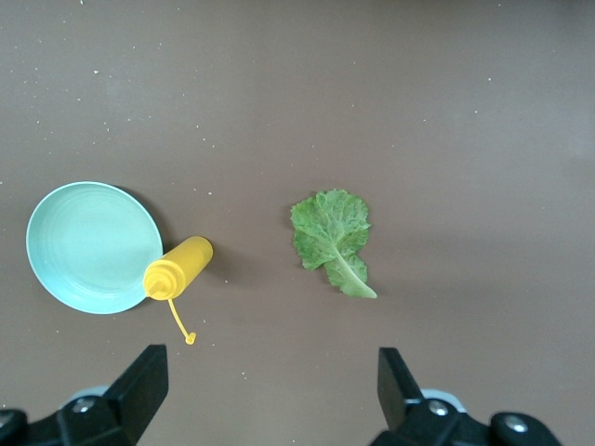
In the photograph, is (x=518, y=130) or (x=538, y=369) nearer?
(x=518, y=130)

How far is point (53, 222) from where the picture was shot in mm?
525

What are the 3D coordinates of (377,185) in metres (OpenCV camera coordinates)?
(0.113, -0.057, 0.520)

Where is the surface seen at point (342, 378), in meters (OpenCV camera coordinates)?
(0.069, 0.249, 0.580)

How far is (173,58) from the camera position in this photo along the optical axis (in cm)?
48.9

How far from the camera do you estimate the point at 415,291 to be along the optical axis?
54.9cm

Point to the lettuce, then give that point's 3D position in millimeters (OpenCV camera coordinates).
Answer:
(333, 237), at (48, 18, 516)

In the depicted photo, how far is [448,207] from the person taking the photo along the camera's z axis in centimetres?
52.5

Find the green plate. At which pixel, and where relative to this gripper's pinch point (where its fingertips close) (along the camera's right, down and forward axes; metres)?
(94, 247), offset (-0.299, -0.025, 0.374)

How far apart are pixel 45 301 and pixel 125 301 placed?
0.457ft

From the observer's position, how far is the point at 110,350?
0.576 metres

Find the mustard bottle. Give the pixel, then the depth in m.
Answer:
(178,269), 0.401 m

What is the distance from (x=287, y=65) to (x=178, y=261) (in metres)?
0.298

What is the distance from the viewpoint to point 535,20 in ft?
1.572

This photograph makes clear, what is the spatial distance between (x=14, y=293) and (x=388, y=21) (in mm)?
687

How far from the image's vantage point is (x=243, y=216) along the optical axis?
0.531 meters

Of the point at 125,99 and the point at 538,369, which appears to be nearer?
the point at 125,99

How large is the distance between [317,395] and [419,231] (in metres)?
0.312

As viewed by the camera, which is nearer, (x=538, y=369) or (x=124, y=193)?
(x=124, y=193)

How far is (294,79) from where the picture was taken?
49.4cm
